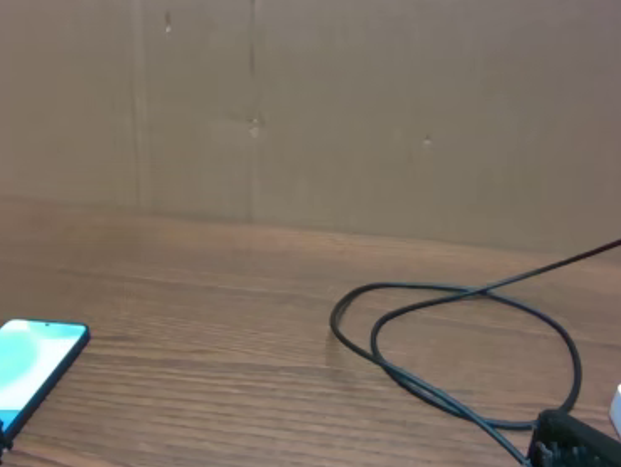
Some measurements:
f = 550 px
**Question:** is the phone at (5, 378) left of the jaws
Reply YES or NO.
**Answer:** YES

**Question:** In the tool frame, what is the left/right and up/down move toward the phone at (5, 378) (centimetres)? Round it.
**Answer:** left by 19 centimetres and down by 18 centimetres

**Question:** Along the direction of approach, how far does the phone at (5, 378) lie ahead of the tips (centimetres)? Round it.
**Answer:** 23 centimetres

